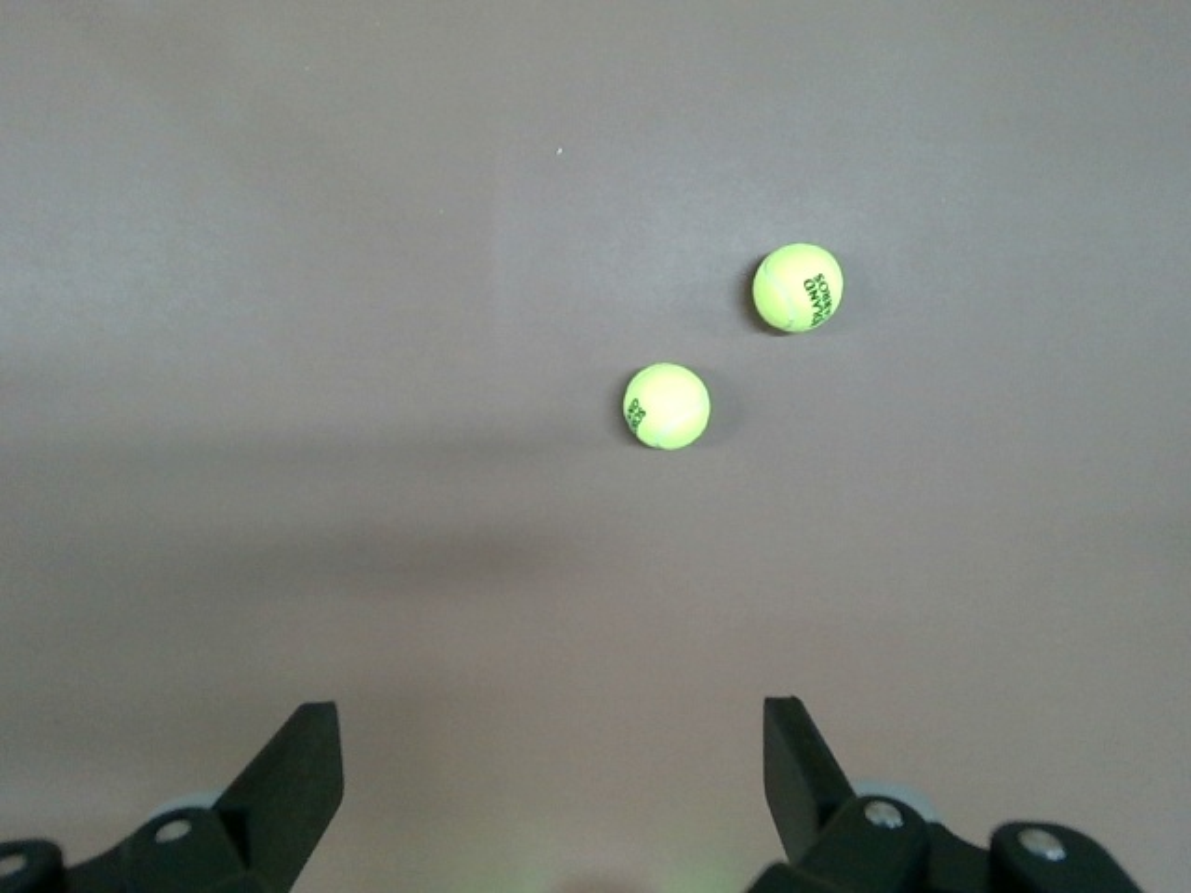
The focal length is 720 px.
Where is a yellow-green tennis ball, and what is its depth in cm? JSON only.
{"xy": [667, 404], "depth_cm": 55.4}
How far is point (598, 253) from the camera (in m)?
0.59
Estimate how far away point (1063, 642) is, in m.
0.65
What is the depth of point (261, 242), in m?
0.59
